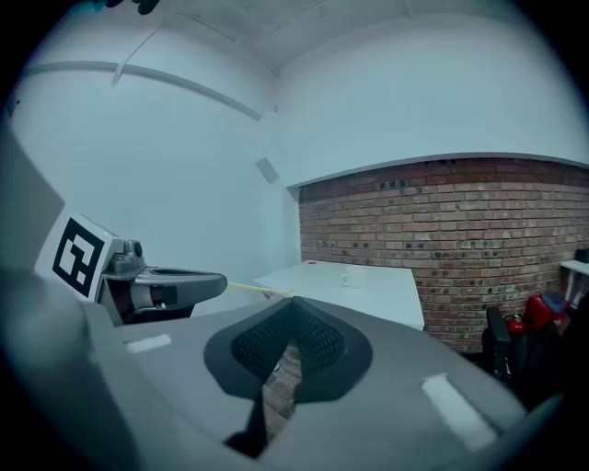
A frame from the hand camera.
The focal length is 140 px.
Prompt: For my depth test, please say which of the surface at (261, 150) and the surface at (234, 132) is the farther object.
Response: the surface at (261, 150)

Prompt: Please report the distance between the lens and the surface at (380, 249).
Response: 867 mm

Prompt: Say which is nearer to the lens: the surface at (253, 219) or the surface at (216, 269).
Response: the surface at (216, 269)

Prompt: Compared with the surface at (365, 166), is the surface at (180, 286) closer to the camera? Write 1 for yes and 0 for no.
Response: 1

